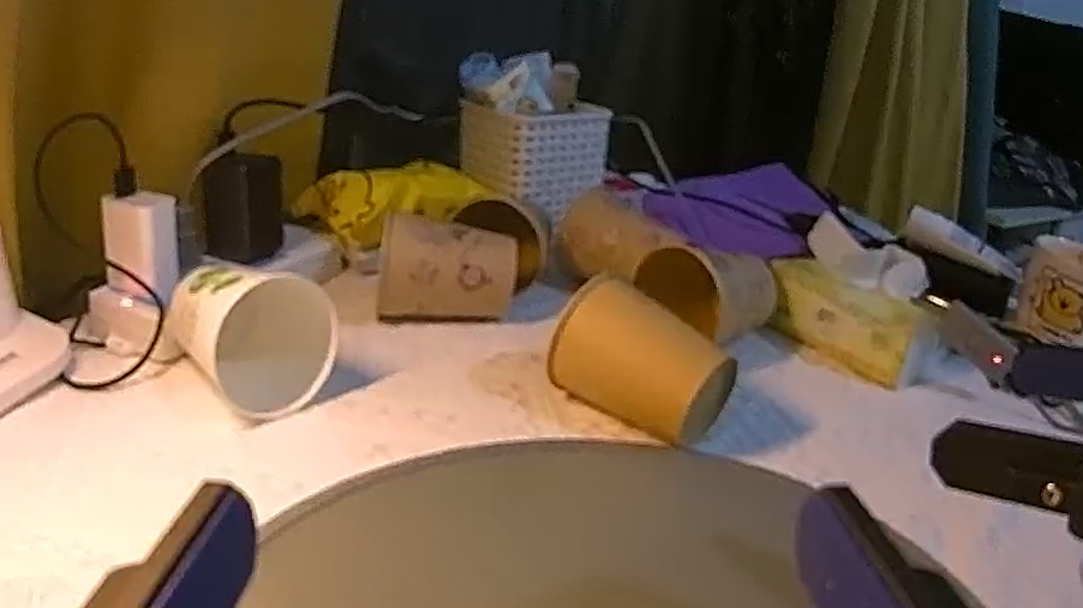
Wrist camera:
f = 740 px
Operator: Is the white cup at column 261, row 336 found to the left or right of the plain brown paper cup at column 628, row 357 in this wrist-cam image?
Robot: left
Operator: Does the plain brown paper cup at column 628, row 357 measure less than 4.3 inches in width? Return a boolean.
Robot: true
